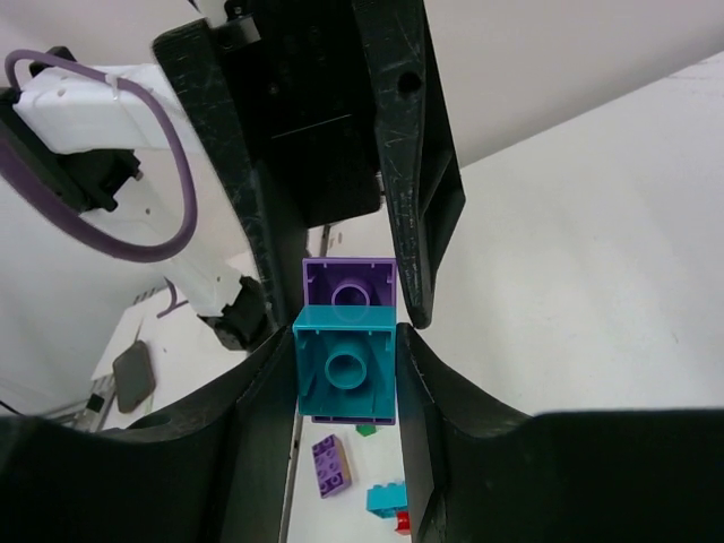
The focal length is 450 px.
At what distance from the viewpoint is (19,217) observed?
0.94m

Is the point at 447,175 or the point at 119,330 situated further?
the point at 119,330

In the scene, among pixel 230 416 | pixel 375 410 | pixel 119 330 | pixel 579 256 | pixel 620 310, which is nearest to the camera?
pixel 230 416

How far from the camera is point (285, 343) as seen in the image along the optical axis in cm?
12.3

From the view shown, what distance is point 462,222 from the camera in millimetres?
653

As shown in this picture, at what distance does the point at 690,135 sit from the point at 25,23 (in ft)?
3.04

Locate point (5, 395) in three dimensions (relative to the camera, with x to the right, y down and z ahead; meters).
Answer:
(-1.166, 0.392, 1.434)

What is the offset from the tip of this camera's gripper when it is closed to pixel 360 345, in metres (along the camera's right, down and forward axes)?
(0.004, 0.003, -0.009)

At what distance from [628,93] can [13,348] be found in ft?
5.25

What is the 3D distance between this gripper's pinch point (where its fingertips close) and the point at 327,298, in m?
0.02

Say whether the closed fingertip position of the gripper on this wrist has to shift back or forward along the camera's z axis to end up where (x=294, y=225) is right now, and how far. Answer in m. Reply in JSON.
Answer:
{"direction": "forward", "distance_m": 0.044}

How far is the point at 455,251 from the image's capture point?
2.042ft

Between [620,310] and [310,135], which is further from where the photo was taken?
[620,310]

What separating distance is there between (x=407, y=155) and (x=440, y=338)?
0.42 meters

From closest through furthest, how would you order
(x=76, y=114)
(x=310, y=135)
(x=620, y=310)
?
(x=310, y=135)
(x=76, y=114)
(x=620, y=310)

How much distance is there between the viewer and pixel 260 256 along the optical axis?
0.529 ft

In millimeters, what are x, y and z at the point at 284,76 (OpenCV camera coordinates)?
(-31, -77, 173)

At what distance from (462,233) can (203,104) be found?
0.52 metres

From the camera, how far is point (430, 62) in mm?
163

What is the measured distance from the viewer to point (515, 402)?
1.452 feet

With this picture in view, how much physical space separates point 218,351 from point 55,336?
0.75 m

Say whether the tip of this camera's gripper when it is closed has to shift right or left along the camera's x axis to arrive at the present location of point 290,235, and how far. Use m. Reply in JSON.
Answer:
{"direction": "left", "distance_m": 0.025}

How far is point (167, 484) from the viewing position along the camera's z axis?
0.05 meters

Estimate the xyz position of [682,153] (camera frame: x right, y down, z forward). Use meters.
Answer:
(0.376, -0.143, 0.521)

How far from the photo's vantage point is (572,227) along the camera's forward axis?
0.54m

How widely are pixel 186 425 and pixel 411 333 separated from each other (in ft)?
0.24

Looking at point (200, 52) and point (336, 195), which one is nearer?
point (200, 52)
